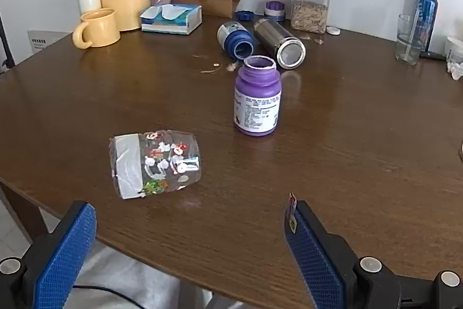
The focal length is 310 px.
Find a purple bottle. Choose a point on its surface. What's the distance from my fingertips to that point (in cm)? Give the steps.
Where the fingertips would meet: pixel (193, 206), depth ~ 12.9 cm
Purple bottle: pixel (257, 90), depth ~ 37.6 cm
Forward = object depth - fingertip depth = 37.6 - 12.9 = 24.7 cm
Right of the fingertips ~ 8.2 cm
Down from the fingertips ~ -7.6 cm
Distance = sqrt(forward**2 + right**2 + down**2) = sqrt(24.7**2 + 8.2**2 + (-7.6)**2) = 27.1 cm
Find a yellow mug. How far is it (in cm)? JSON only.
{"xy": [99, 22], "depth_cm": 68.2}
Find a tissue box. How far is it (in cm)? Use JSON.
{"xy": [171, 18], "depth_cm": 70.4}
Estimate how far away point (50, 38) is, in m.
1.383
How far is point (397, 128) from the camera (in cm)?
41.1
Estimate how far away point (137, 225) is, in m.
0.310
